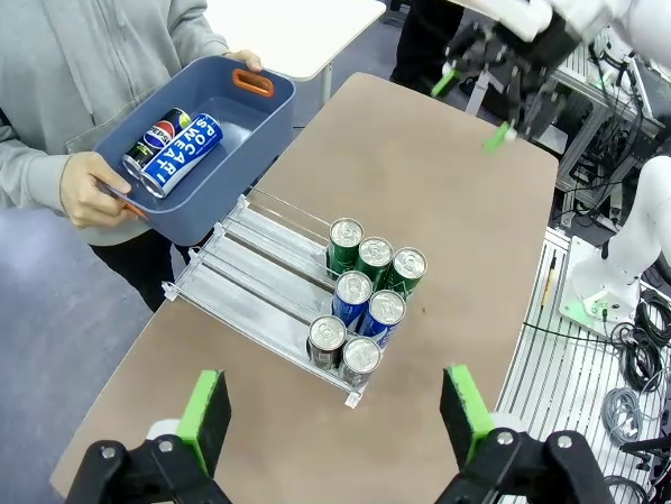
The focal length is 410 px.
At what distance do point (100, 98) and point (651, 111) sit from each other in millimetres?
1925

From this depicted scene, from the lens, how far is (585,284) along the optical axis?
0.84 meters

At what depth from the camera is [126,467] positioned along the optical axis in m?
0.09

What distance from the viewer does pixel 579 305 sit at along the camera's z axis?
0.86m

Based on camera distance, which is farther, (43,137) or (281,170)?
(281,170)

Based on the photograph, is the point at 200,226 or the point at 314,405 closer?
the point at 200,226

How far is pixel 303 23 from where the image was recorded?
117.6 centimetres

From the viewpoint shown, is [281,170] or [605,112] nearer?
[281,170]

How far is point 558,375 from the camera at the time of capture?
787mm

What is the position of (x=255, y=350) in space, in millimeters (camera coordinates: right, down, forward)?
(-133, 163, 647)

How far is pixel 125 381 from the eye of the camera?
1.962ft

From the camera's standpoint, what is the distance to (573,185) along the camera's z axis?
188.5 centimetres

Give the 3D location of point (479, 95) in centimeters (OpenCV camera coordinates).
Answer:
(71.0, -76.7, 180.2)

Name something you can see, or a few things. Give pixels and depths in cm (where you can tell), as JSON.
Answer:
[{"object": "dispenser", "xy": [241, 272], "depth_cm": 70.8}, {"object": "blue bin", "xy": [253, 115]}]

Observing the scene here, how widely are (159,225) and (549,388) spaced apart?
824 millimetres

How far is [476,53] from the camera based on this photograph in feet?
1.27

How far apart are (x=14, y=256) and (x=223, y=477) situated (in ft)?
6.18

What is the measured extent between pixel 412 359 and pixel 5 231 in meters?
2.23
